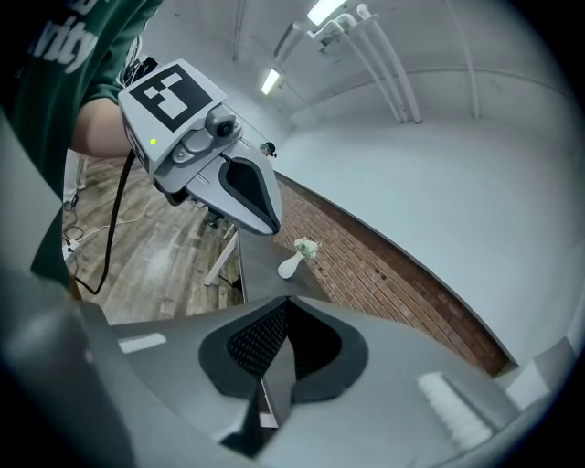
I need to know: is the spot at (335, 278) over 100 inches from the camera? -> No
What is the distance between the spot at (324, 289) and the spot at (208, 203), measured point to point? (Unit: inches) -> 50.7 inches
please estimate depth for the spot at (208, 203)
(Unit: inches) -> 4.6 inches
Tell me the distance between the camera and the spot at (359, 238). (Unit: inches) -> 47.1 inches
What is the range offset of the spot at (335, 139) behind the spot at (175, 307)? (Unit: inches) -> 48.4 inches
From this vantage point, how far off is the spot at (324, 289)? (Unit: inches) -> 47.6 inches
